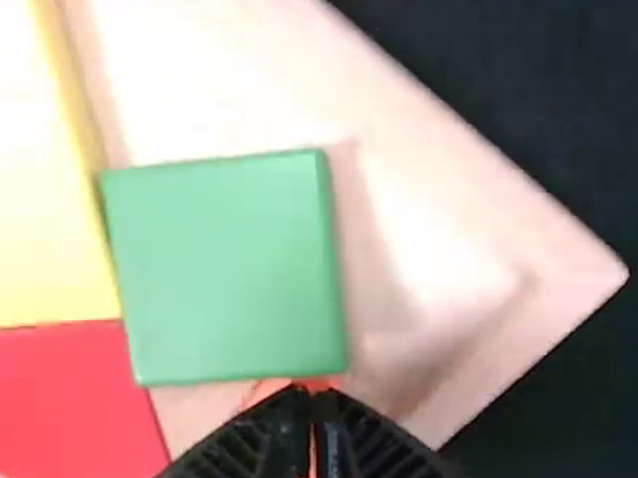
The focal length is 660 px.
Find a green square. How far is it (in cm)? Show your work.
Pixel: (224, 267)
Edge pixels: (213, 158), (237, 380)
Apparent size = √((237 - 213)² + (380 - 158)²) = 223 px
Actual size ≈ 4.1 cm
Distance = focal length × actual size / apparent size = 660 × 4.1 / 223 = 12.1 cm
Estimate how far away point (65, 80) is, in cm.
10.7
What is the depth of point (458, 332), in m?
0.13
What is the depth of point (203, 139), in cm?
11.3
